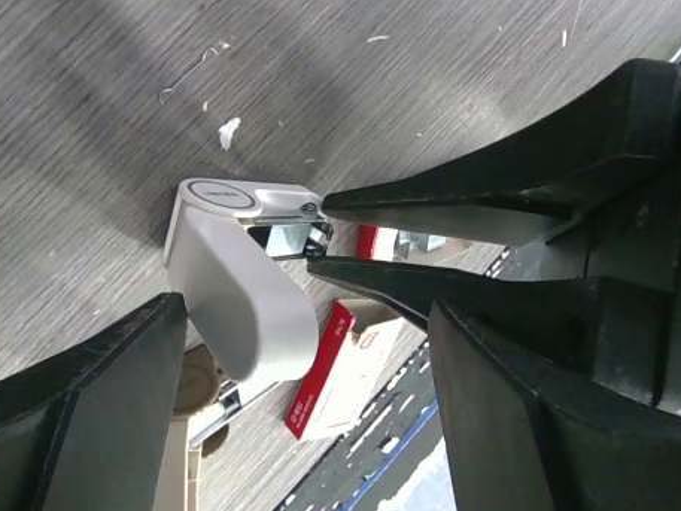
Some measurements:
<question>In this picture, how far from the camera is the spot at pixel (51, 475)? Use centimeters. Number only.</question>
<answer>7.2</answer>
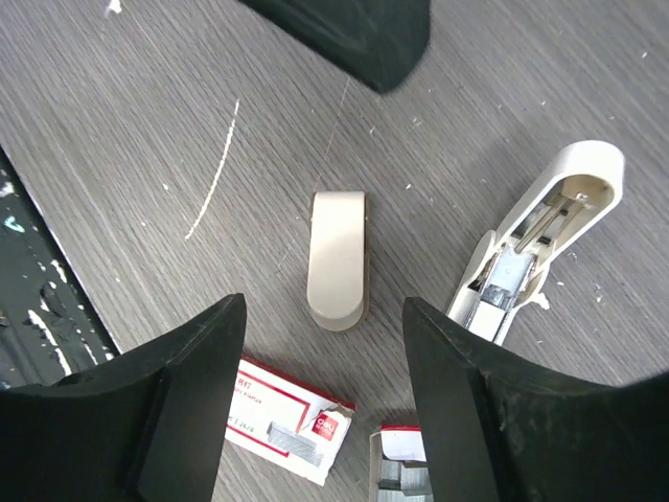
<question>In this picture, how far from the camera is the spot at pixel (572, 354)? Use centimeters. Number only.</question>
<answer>19.1</answer>
